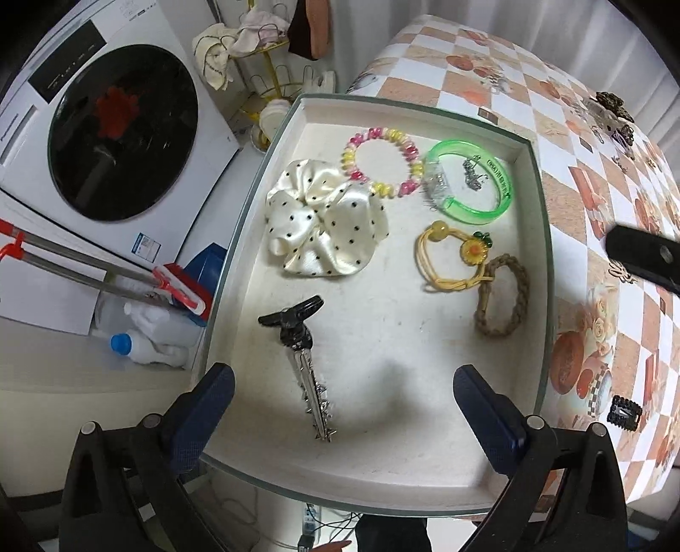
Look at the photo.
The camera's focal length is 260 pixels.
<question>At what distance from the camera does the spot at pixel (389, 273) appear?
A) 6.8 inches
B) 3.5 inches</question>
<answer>A</answer>
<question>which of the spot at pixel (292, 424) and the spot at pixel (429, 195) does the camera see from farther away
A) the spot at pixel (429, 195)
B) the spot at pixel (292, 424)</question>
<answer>A</answer>
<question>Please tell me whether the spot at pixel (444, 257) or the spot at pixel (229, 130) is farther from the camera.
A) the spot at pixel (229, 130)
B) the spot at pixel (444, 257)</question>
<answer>A</answer>
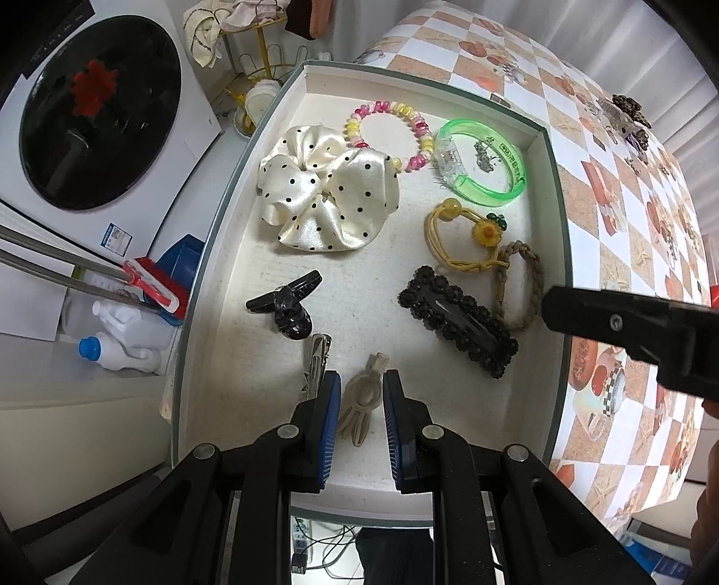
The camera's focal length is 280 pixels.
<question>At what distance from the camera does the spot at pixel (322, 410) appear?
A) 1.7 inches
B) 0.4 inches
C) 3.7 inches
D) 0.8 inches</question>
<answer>C</answer>
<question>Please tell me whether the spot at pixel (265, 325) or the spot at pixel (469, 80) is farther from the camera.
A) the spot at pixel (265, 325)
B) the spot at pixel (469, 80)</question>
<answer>B</answer>
